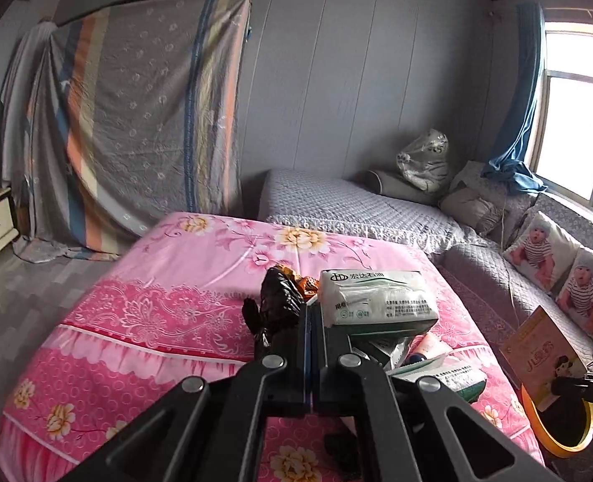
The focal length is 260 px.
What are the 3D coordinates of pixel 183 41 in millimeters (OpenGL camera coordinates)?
(-624, 1067, -961)

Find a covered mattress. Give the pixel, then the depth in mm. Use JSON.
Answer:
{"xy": [143, 119], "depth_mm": 1122}

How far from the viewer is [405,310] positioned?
297mm

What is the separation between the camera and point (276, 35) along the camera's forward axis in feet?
4.658

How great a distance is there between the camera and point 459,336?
0.354 m

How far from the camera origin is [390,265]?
54.9cm

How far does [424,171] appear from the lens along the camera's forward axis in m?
1.775

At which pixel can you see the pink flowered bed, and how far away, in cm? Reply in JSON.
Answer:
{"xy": [164, 307], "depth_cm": 34.1}

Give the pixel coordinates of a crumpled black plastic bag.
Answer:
(277, 307)

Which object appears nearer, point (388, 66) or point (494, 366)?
point (494, 366)

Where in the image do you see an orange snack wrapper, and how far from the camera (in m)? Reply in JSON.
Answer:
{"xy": [306, 284], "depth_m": 0.392}

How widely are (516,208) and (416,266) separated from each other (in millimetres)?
1425

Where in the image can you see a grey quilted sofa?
[352,203]

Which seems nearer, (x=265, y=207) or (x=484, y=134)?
(x=265, y=207)

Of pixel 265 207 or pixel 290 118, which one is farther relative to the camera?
pixel 290 118

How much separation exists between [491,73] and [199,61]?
264.6 centimetres

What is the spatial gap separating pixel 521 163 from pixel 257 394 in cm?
214.4

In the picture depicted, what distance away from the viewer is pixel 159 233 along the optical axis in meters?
0.530

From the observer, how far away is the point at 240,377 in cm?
7.0

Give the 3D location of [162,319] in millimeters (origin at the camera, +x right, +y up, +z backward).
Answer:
(-193, -110, -321)

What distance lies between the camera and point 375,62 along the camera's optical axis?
158.8cm

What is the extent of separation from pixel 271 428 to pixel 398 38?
2.406 metres
